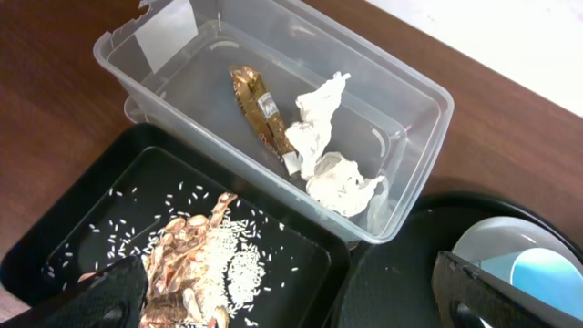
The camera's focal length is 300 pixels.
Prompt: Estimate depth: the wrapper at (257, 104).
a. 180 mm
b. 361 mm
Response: b

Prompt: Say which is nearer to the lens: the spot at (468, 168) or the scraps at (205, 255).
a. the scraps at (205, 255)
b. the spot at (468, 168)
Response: a

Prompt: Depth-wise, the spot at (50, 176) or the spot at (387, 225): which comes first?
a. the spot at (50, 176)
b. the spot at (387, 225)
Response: b

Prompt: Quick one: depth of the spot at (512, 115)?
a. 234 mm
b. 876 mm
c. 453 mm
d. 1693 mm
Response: c

